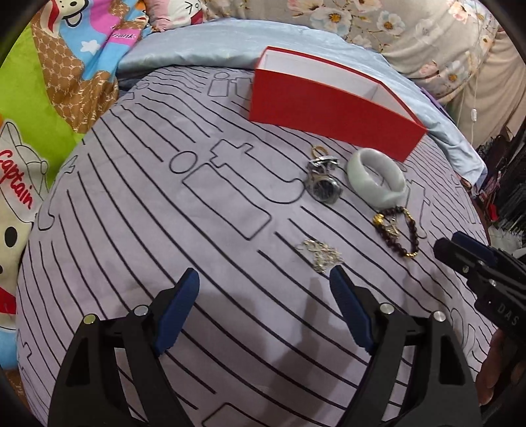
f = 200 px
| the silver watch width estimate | 2.7 centimeters |
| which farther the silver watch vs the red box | The red box |
